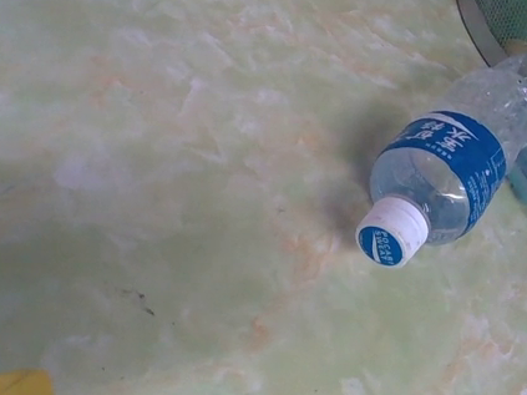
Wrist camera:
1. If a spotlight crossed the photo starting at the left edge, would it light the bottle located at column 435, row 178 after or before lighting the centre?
after
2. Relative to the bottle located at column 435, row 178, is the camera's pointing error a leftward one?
yes
